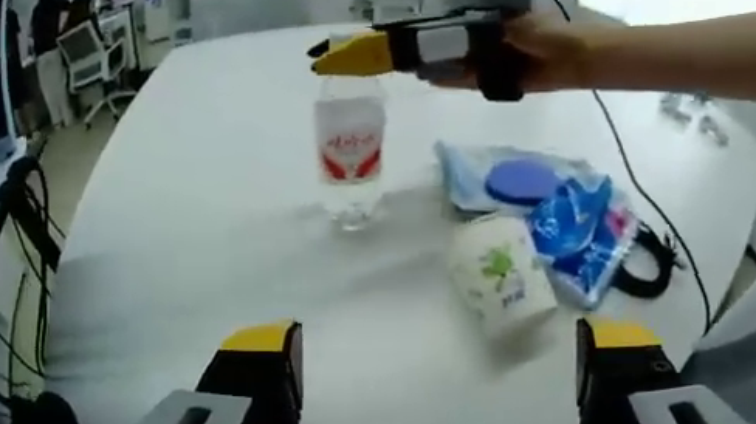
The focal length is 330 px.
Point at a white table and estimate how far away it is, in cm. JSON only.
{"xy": [211, 253], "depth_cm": 25.0}
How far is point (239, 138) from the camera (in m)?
0.40
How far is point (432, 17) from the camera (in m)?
0.24
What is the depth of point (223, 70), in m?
0.59
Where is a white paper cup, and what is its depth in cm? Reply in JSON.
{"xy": [502, 270], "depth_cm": 21.6}
